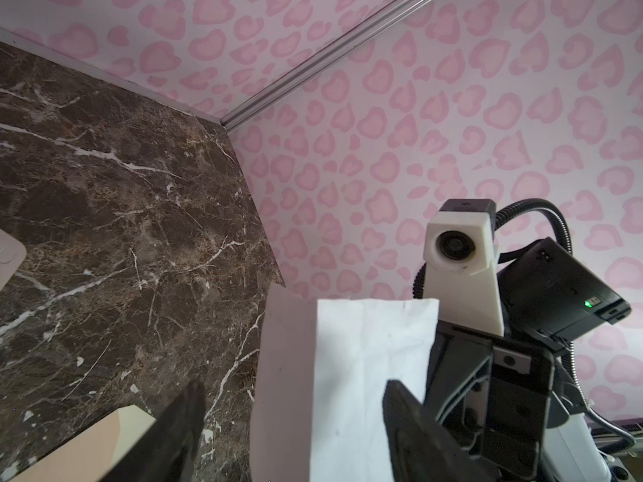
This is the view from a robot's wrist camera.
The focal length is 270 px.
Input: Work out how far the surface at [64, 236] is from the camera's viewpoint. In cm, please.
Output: Approximately 27.2 cm
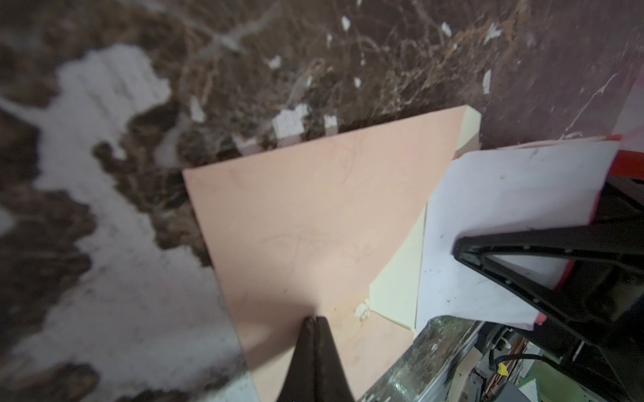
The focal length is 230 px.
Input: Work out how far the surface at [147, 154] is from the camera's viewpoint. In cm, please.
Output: Approximately 4.8 cm
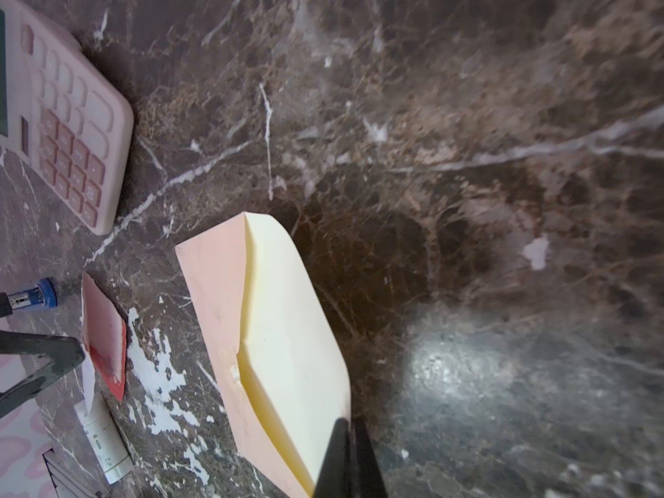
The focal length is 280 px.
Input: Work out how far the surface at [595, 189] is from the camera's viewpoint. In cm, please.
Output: Approximately 8.7 cm
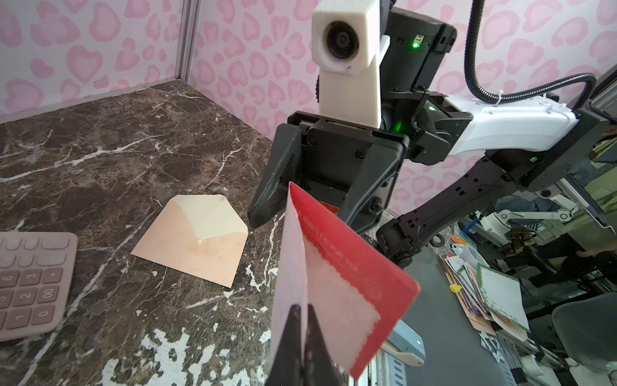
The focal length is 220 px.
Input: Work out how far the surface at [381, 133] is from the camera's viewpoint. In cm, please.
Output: Approximately 16.3 cm
